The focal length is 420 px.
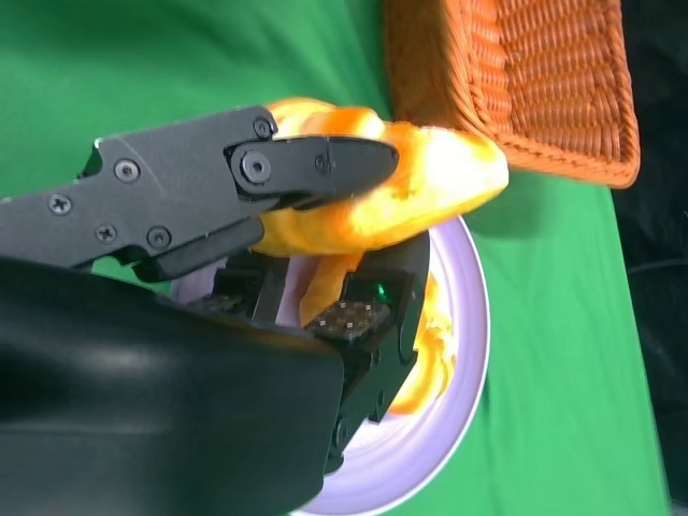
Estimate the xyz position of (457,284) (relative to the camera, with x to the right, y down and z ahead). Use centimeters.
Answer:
(7.0, 1.8, 27.0)

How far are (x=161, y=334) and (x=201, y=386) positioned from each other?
0.012 m

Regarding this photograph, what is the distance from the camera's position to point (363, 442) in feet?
0.722

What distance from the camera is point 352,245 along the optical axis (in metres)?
0.153

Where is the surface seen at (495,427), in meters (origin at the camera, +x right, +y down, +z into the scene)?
(0.102, 0.118, 0.289)

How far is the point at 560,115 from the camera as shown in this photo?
1.053 feet

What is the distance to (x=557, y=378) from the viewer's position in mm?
340

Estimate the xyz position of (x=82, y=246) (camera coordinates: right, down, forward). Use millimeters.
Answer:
(-54, -2, 83)

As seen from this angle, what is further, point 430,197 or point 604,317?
point 604,317

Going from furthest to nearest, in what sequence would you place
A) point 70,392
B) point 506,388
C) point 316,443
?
point 506,388 > point 316,443 > point 70,392

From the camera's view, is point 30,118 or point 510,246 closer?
point 30,118

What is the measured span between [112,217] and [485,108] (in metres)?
0.179

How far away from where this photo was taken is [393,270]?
158 millimetres

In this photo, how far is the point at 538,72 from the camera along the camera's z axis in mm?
336

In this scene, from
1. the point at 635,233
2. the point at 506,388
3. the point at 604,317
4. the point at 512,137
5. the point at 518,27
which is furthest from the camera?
the point at 635,233

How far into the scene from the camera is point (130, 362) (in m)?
0.066

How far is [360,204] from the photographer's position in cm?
14.5

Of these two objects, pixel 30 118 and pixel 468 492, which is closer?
pixel 30 118

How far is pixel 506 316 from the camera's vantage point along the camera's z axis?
0.315m

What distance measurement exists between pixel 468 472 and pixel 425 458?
59mm

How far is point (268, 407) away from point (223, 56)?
0.643 feet

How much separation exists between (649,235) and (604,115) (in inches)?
17.67

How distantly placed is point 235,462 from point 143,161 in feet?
0.216
